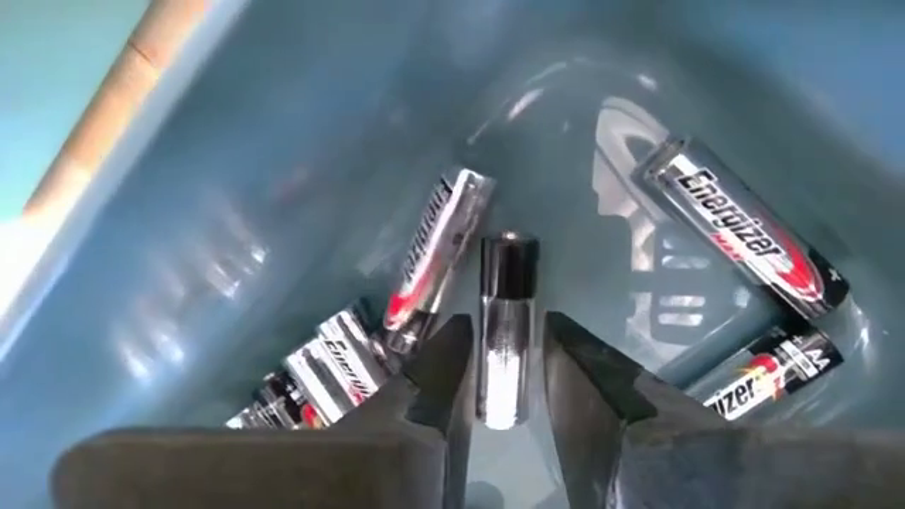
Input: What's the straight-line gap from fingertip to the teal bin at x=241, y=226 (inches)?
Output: 3.3
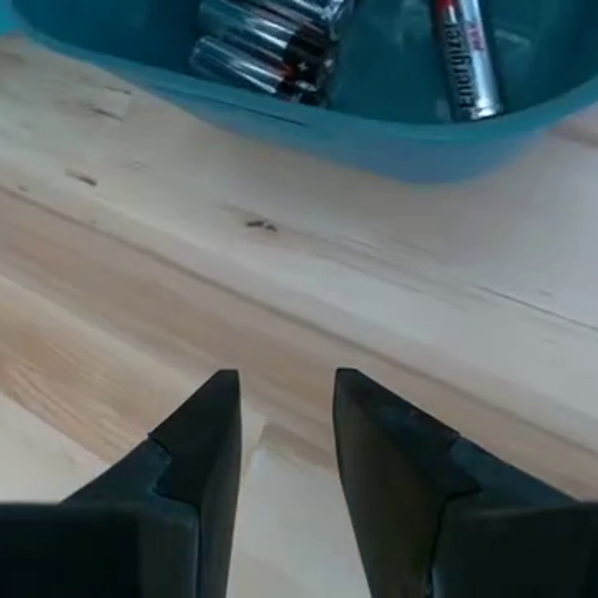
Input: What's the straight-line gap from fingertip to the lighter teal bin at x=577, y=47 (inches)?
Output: 4.8
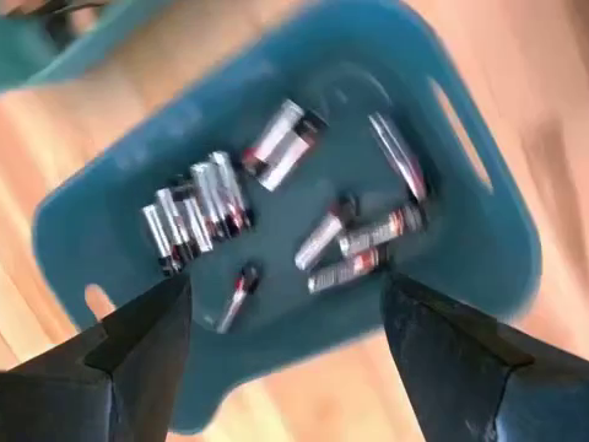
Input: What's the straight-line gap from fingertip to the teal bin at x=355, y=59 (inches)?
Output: 5.8
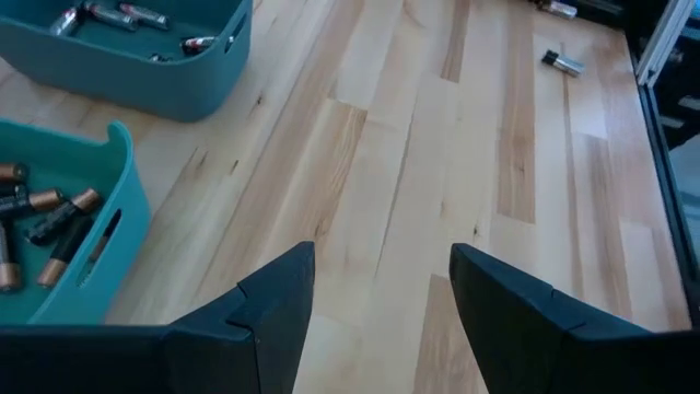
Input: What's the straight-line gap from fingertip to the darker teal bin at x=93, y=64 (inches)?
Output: 10.7
